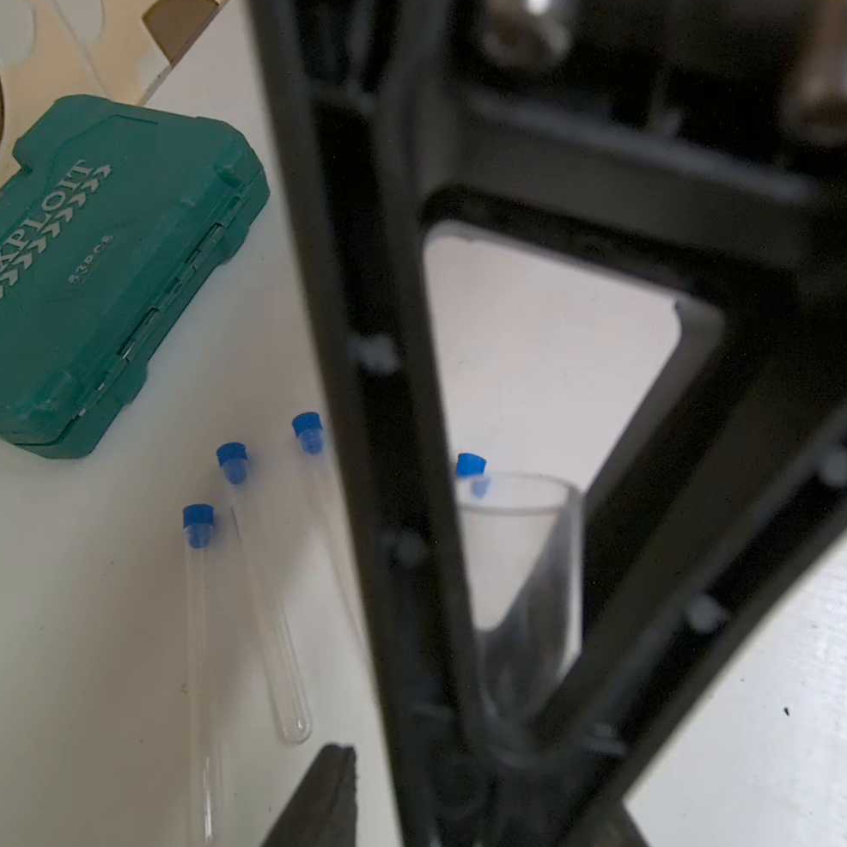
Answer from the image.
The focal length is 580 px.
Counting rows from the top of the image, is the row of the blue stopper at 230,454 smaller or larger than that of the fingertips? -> smaller
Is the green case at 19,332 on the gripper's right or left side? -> left
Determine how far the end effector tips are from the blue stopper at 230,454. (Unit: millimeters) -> 277 millimetres
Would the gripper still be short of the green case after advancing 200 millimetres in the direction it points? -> yep
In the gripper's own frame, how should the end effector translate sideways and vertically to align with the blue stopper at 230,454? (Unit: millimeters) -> left by 130 millimetres, down by 66 millimetres
